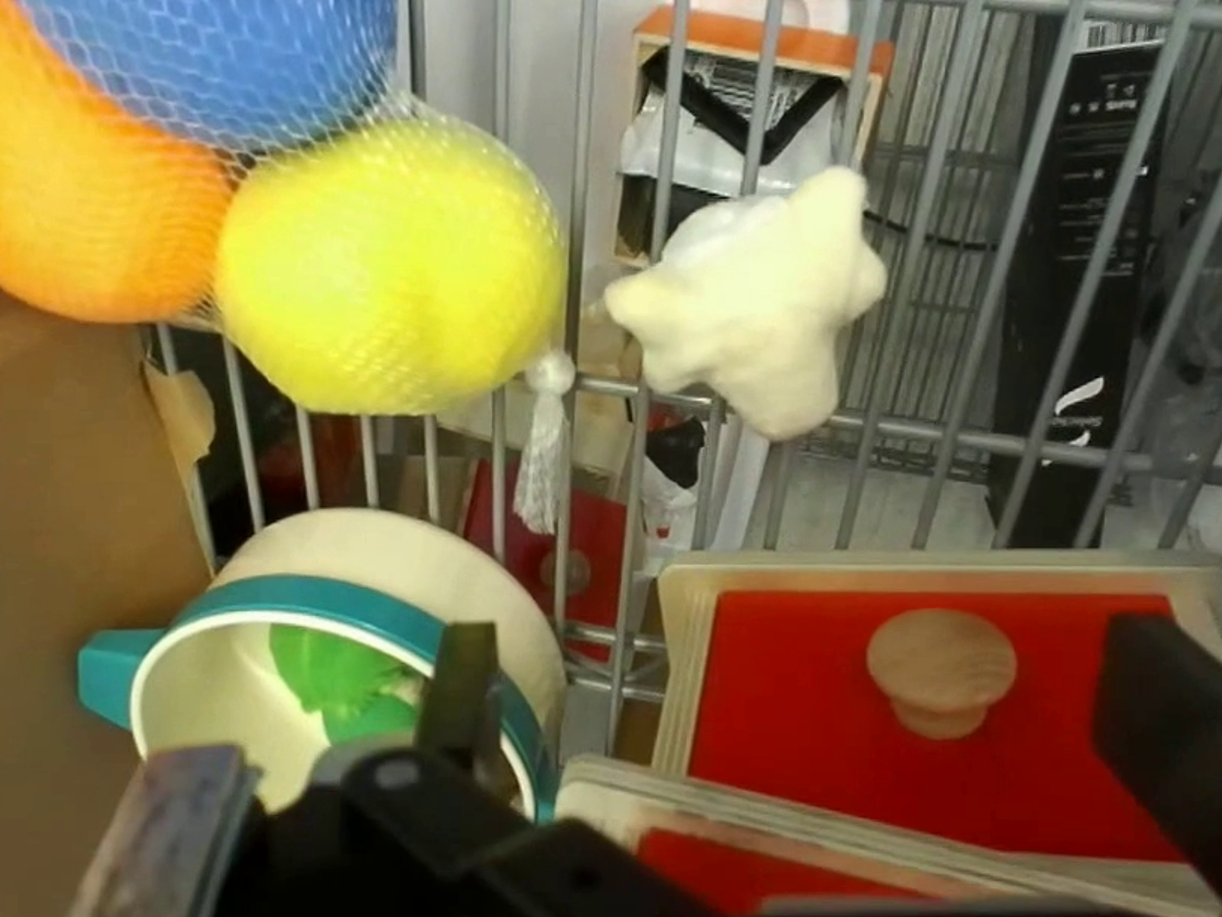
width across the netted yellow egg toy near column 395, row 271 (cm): 8
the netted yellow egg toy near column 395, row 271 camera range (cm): 23
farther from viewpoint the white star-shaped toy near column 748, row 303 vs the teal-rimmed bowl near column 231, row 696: teal-rimmed bowl
